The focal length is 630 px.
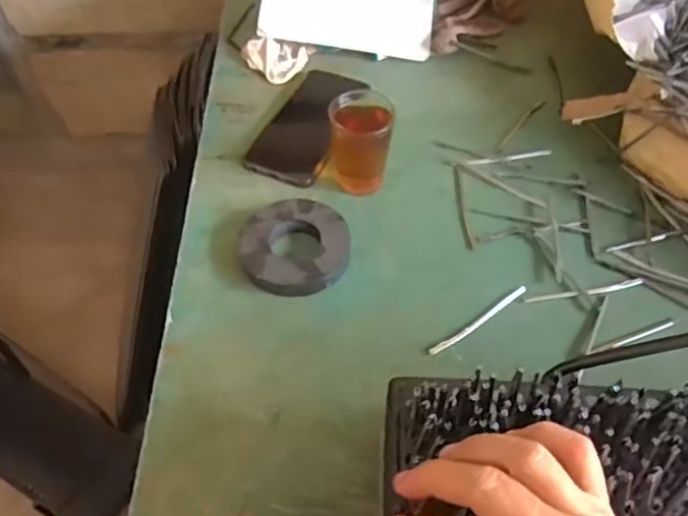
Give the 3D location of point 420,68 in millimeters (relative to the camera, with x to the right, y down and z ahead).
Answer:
(88, -217, 731)

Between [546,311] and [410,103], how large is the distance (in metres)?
0.292

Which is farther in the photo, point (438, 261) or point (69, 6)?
point (69, 6)

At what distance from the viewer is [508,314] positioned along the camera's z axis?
523 mm

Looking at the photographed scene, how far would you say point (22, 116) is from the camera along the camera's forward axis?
1363 millimetres

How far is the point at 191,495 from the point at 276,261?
19.9 centimetres

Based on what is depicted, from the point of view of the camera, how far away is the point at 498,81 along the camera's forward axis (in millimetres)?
715

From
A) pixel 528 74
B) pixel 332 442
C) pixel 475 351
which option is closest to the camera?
pixel 332 442

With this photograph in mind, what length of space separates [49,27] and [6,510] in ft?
2.808

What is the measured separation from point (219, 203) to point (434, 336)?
0.787ft

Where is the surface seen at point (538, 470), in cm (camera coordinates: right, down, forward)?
(8.3, 9.1, 26.6)

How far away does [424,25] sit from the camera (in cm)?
75.0

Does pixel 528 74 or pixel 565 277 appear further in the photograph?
pixel 528 74

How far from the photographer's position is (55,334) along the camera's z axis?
121.4cm

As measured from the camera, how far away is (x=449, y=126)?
26.47 inches

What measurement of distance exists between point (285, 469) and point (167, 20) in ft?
3.322

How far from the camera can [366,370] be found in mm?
489

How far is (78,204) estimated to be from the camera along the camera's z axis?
1.482 m

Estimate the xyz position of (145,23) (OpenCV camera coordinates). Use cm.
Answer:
(-37.3, -43.9, 120.7)

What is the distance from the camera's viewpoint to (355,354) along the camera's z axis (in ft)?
1.634

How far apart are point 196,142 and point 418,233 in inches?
9.74

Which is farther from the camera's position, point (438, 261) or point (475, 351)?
point (438, 261)

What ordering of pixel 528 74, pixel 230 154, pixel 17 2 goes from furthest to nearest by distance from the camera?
1. pixel 17 2
2. pixel 528 74
3. pixel 230 154
